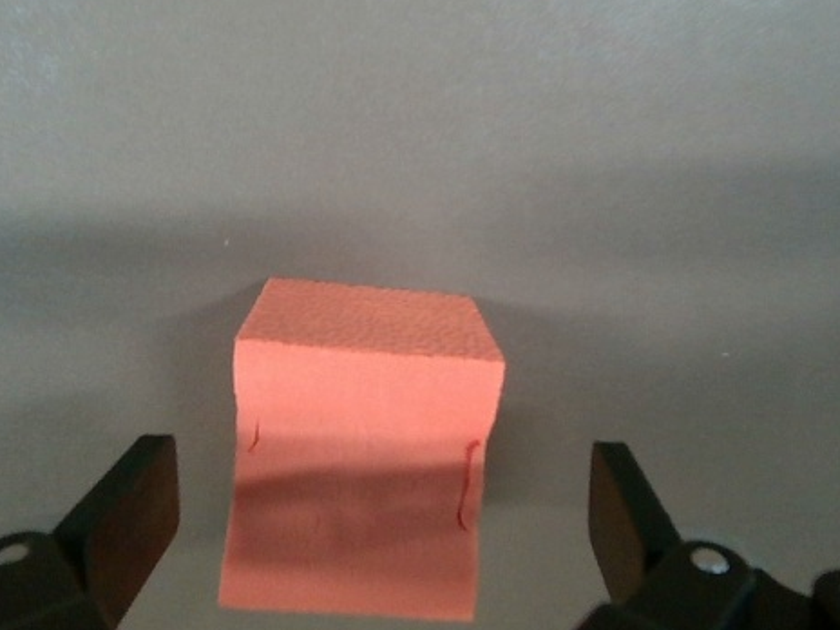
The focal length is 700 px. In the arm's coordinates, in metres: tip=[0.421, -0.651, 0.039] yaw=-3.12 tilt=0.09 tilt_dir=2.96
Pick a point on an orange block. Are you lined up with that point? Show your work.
Orange block: at (364, 384)
Going straight down, the gripper lands at: (385, 481)
Error right in the image ≈ -0.004 m
Error up in the image ≈ 0.029 m
Image right, in the arm's axes = (cos(yaw), sin(yaw)) = (cos(-3.12), sin(-3.12)) = (-1.000, -0.022)
Image up, in the arm's axes = (-sin(yaw), cos(yaw)) = (0.022, -1.000)
Move = error right × image right + error up × image up = -0.004 × (-1.000, -0.022) + 0.029 × (0.022, -1.000) = (0.005, -0.029) m
Target = tip + move = (0.421, -0.651) + (0.005, -0.029) = (0.426, -0.680) m
Length of the move = √(0.005² + (-0.029)²) = 0.029 m
Lined up (within 0.02 m)? 0.029 ≥ 0.02, so no
